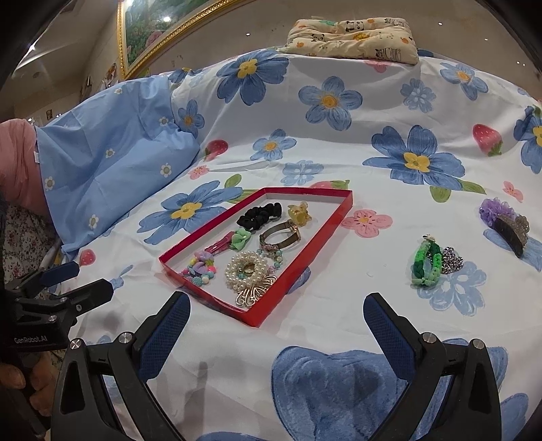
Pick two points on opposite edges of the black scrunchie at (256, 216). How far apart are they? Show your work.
Actual span: about 8.3 cm
Edges: (241, 226), (280, 204)
Span in the image = sqrt((280 - 241)^2 + (226 - 204)^2) = 45 px
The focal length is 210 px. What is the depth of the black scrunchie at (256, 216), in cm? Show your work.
Distance = focal length * actual span / span in the image = 210 * 8.3 / 45 = 38.7 cm
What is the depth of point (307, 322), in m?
0.18
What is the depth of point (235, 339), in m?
0.15
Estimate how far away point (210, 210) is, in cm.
44.9
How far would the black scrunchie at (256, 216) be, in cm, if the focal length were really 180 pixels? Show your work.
Distance = focal length * actual span / span in the image = 180 * 8.3 / 45 = 33.2 cm
